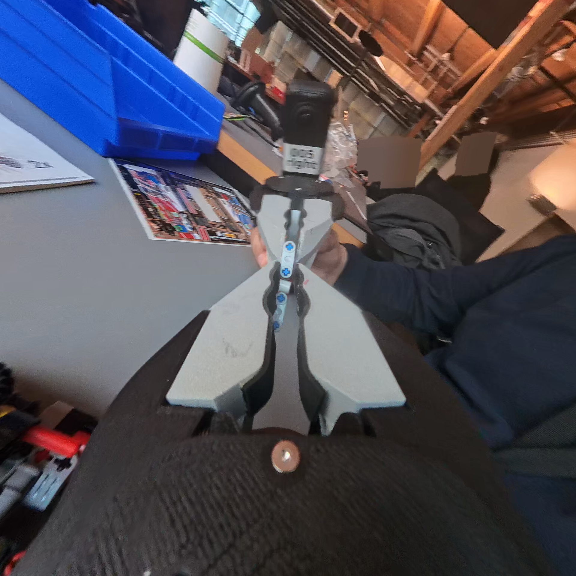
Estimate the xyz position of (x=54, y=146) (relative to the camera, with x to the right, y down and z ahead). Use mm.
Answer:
(-238, -144, 247)

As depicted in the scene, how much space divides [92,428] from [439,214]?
1107 millimetres

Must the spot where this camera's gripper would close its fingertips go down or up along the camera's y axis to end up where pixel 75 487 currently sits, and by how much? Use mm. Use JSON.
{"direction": "down", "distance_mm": 55}

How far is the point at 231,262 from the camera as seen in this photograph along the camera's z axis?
28.3 cm

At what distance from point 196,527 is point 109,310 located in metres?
0.165

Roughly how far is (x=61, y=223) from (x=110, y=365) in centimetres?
12.9

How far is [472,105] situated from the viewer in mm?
2752

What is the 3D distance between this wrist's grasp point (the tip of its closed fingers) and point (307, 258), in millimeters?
24

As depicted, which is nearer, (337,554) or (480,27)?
(337,554)

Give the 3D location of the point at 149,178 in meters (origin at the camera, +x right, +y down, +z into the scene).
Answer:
(-0.177, -0.140, 0.308)

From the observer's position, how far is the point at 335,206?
22.1 cm

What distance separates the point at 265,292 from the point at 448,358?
10.99 inches

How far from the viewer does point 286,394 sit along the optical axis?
0.200m

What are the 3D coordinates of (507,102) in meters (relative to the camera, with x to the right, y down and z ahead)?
(3.917, -3.313, 4.308)

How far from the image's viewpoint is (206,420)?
0.061 m

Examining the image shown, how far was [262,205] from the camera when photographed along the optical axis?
0.702 ft

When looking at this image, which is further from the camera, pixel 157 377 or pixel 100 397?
pixel 100 397

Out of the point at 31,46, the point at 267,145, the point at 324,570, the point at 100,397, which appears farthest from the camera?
the point at 267,145

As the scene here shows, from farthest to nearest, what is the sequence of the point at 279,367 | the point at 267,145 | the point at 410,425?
the point at 267,145, the point at 279,367, the point at 410,425

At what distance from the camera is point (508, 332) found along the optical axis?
0.820 ft

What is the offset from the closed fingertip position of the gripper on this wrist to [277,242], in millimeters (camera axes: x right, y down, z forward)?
(-7, -17, 19)

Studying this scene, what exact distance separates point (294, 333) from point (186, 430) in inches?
8.05

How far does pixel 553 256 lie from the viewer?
28.6cm

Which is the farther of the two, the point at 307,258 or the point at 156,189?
the point at 156,189

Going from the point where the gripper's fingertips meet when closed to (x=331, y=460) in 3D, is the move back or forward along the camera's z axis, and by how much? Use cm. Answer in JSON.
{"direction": "back", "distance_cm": 10.3}

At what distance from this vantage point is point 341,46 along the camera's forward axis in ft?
15.589

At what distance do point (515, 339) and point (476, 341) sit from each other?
1.34 inches
